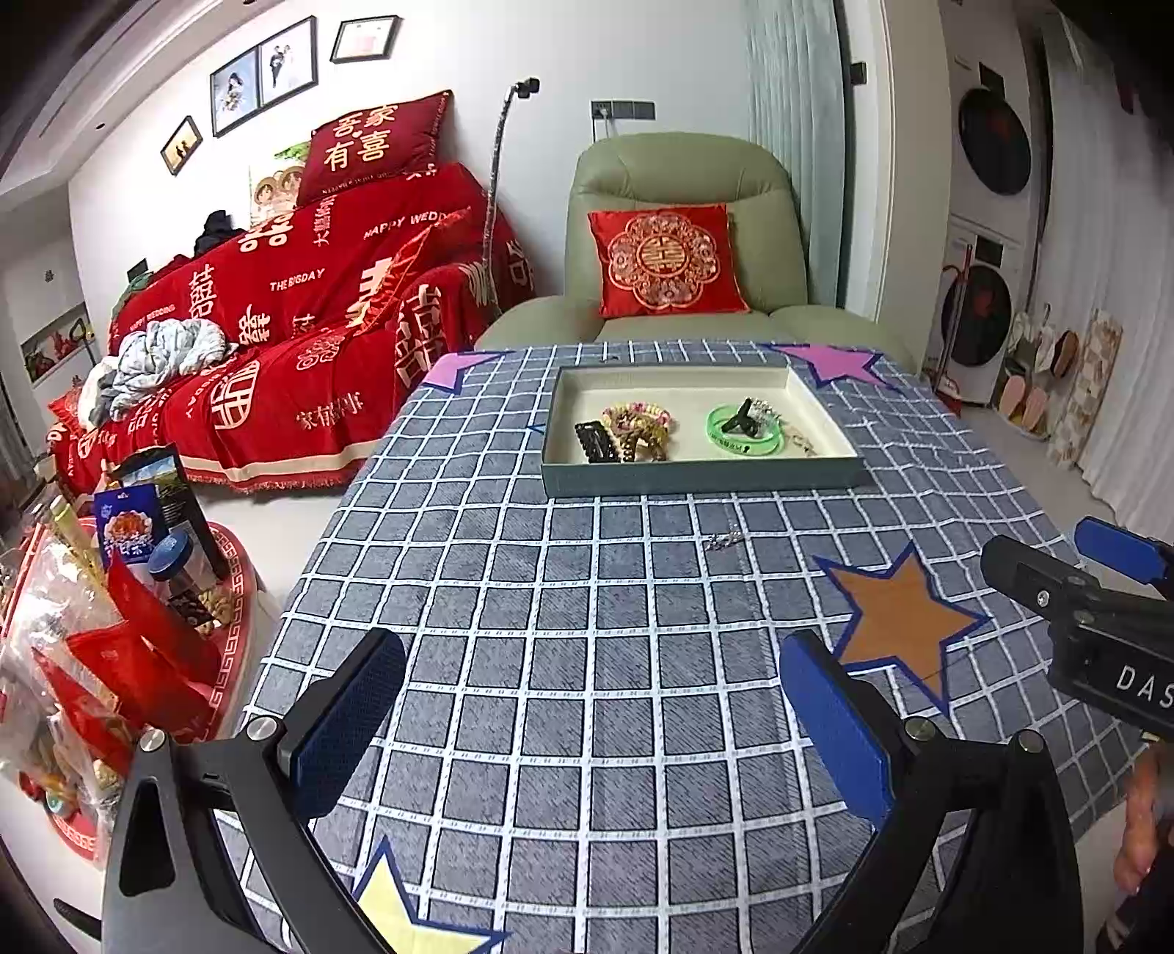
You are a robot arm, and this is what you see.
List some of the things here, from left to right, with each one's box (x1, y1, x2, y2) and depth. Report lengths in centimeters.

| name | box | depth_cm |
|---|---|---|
| red covered sofa | [49, 163, 534, 495] | 142.4 |
| red cushion | [349, 208, 480, 333] | 106.8 |
| green armchair | [476, 133, 916, 370] | 116.9 |
| green shallow box | [542, 364, 873, 498] | 53.1 |
| black hair clip | [575, 420, 620, 463] | 43.3 |
| red cushion | [589, 205, 751, 318] | 110.1 |
| beaded bracelet | [600, 401, 674, 437] | 45.5 |
| beaded bracelet | [619, 428, 667, 463] | 42.7 |
| green ring | [706, 406, 784, 456] | 41.9 |
| black hair clip | [721, 398, 759, 438] | 43.8 |

